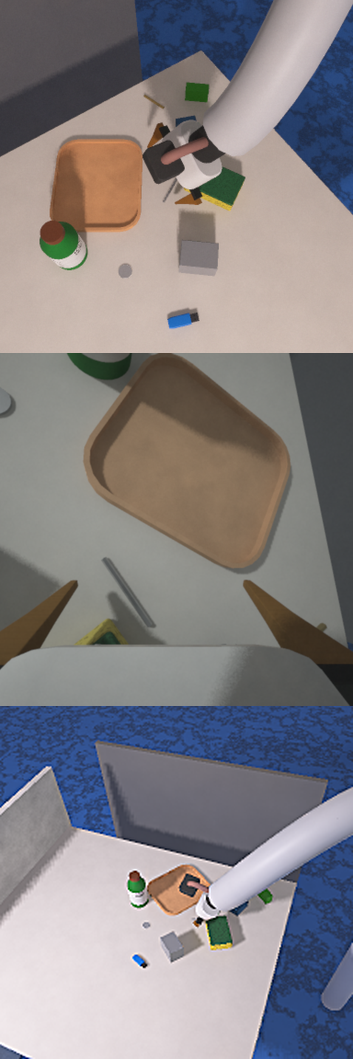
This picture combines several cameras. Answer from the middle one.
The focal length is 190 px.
**whats the distance to the driver bit at <126, 591> from the gripper fingers
a: 127 millimetres
b: 34 millimetres
c: 66 millimetres
d: 18 millimetres**
b

**sideways move needed to align with the tray?
a: 26 millimetres right
b: 26 millimetres left**
a

**What's the forward offset of the tray from the fingertips along the tool axis?
a: 79 millimetres
b: 141 millimetres**
a

**As viewed from the wrist camera, by how much is the tray above or below the gripper's line?
a: 68 millimetres up
b: 68 millimetres down**
a

